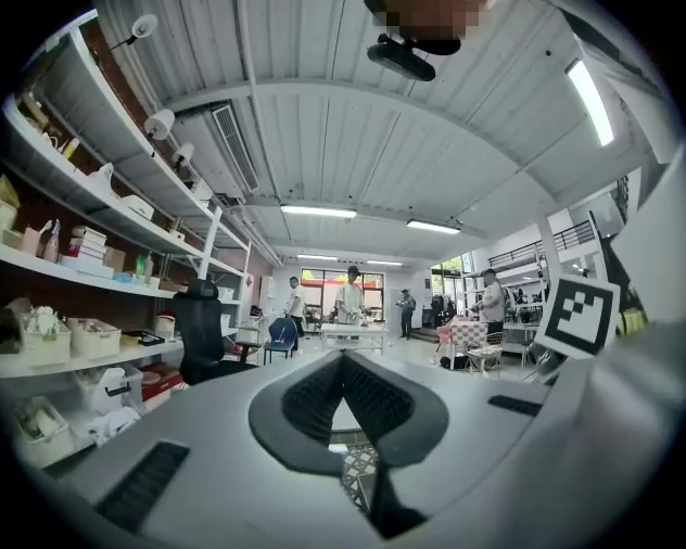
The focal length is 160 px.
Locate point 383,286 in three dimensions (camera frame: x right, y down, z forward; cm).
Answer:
(137.5, 42.4, 542.5)

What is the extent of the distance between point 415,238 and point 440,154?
266.0 cm

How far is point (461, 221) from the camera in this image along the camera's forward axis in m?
3.227

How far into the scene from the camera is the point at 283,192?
267.9cm

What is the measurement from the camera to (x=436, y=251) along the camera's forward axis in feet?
16.246

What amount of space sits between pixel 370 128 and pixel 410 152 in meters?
0.640

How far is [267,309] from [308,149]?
460.4 cm

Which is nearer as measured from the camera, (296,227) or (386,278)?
(296,227)

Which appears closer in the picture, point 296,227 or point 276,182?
point 276,182

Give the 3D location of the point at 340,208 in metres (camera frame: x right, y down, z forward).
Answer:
(-0.044, -1.090, 2.591)

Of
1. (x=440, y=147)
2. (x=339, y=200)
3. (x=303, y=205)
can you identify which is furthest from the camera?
(x=339, y=200)

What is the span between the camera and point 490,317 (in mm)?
2272

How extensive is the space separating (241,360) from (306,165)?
255.7 cm

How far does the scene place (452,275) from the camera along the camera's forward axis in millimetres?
5356

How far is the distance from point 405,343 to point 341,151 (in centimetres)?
497.5

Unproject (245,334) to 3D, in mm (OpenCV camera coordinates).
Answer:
(-1471, 921, 2187)

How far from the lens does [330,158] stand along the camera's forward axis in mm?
1973

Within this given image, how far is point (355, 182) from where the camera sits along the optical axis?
2.436 meters

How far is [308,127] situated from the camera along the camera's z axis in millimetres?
1493

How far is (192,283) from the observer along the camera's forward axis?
3.462 ft

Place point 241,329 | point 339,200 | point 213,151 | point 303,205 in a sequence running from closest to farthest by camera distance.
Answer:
point 213,151, point 241,329, point 303,205, point 339,200

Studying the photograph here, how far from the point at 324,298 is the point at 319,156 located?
13.811 feet

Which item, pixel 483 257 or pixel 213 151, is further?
pixel 483 257
